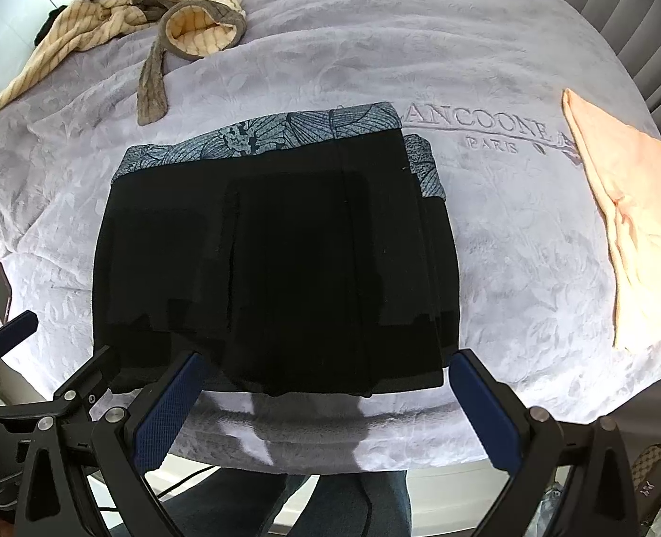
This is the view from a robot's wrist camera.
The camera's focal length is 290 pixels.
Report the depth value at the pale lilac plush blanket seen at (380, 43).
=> Approximately 25.9 cm.
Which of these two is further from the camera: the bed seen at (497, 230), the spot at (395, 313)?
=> The bed seen at (497, 230).
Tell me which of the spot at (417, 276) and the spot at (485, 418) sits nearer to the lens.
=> The spot at (485, 418).
